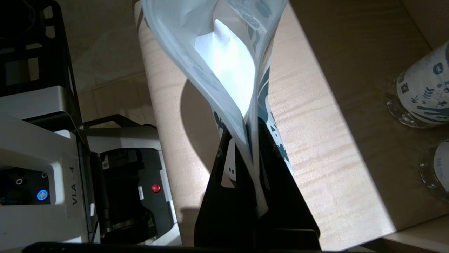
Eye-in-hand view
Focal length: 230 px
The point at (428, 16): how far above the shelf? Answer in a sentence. Its height is 1.7 cm.
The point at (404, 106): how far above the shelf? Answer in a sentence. It's 2.6 cm up.
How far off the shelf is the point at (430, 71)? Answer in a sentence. Its height is 6.6 cm.
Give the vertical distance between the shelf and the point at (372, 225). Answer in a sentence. It's 0.0 cm up.
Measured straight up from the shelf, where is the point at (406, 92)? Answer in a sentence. It's 3.5 cm up.
